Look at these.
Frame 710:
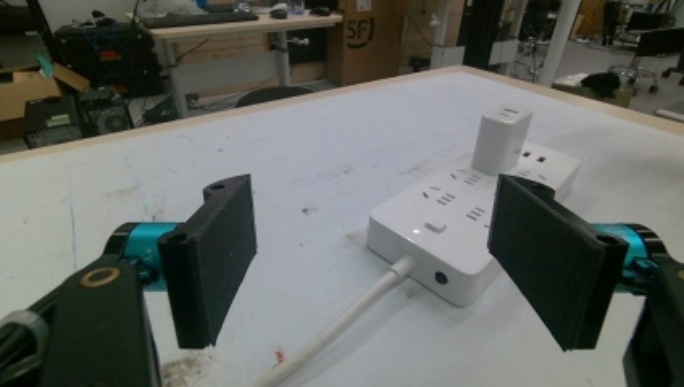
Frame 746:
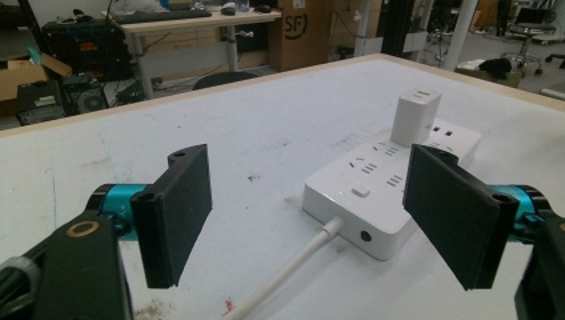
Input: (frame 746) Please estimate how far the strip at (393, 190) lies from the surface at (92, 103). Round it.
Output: 163 cm
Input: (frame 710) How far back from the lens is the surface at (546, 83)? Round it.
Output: 210 cm
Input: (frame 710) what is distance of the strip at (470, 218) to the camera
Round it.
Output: 25 cm
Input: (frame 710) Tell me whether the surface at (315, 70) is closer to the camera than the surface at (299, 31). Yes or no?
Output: no
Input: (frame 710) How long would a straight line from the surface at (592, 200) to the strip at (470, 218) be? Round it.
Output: 16 cm
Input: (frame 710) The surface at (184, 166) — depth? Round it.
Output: 37 cm
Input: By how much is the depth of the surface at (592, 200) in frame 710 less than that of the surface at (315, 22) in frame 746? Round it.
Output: 229 cm
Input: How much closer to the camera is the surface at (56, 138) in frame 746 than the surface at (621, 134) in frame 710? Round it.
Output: 8 cm
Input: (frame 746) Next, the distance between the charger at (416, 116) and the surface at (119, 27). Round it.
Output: 139 cm
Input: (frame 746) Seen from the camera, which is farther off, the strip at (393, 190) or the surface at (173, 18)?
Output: the surface at (173, 18)
